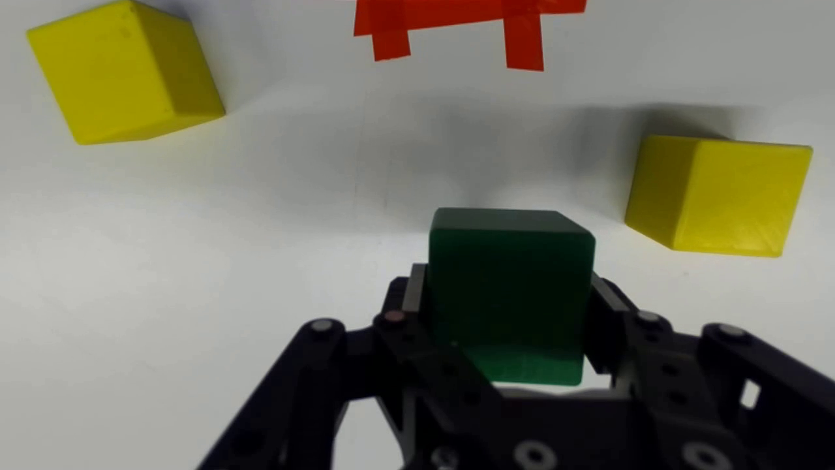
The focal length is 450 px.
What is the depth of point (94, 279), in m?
0.273
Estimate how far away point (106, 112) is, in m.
0.195
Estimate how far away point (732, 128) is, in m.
0.233
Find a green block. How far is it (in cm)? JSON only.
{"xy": [511, 290], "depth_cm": 14.3}
